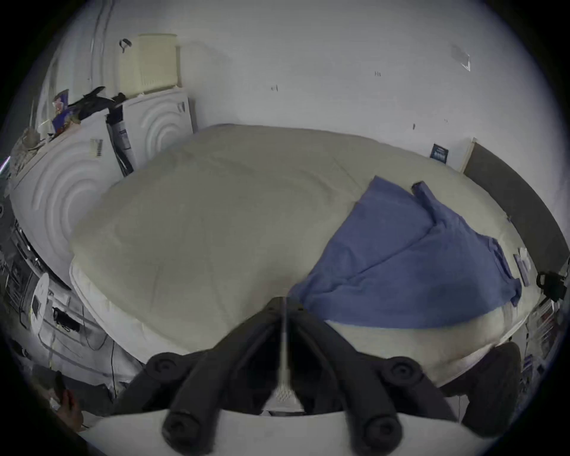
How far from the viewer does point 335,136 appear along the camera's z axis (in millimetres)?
843

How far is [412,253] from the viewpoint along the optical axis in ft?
0.804

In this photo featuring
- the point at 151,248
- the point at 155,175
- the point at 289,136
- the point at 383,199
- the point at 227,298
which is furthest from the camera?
the point at 289,136

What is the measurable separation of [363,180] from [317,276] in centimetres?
33.3

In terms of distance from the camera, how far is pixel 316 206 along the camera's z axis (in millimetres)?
334

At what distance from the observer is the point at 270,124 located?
3.277ft

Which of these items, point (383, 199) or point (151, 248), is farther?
point (383, 199)

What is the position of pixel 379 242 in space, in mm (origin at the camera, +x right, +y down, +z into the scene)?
(169, 25, 271)

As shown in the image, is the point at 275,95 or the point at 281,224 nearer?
the point at 281,224

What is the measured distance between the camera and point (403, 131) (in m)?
0.834

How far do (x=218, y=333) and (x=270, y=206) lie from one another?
0.797 feet

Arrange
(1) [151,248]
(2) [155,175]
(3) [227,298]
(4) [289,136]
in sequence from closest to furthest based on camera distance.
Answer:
(3) [227,298], (1) [151,248], (2) [155,175], (4) [289,136]

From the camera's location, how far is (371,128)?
2.928 feet

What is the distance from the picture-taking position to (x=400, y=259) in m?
0.239

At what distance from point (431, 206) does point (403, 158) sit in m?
0.527

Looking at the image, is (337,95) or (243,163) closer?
(243,163)

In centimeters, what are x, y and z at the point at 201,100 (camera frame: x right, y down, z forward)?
(-62.1, -94.9, 90.4)

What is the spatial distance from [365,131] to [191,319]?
4.075ft

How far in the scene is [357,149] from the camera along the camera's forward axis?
673mm

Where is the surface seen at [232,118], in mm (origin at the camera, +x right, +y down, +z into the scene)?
(-376, -784, 994)

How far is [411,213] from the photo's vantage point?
320 mm

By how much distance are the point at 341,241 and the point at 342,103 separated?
1010mm

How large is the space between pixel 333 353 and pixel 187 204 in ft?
1.247
